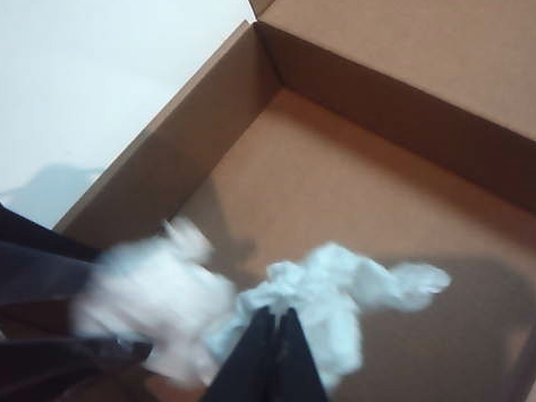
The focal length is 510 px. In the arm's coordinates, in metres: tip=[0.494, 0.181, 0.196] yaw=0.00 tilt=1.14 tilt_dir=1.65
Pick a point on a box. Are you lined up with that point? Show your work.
Box: pixel (448, 93)
Going straight down, the gripper lands: below the image
Error right in the image ≈ 0.044 m
Error up in the image ≈ 0.119 m
Image right, in the arm's axes = (cos(yaw), sin(yaw)) = (cos(0.00), sin(0.00)) = (1.000, 0.000)
Image up, in the arm's axes = (-sin(yaw), cos(yaw)) = (0.000, 1.000)
Move = error right · image right + error up · image up = 0.044 · (1.000, 0.000) + 0.119 · (0.000, 1.000) = (0.044, 0.119) m
Goal = tip + move = (0.494, 0.181) + (0.044, 0.119) = (0.538, 0.300) m
Distance to move = √(0.044² + 0.119²) = 0.127 m
Lined up (within 0.02 m)? 0.127 ≥ 0.02, so no
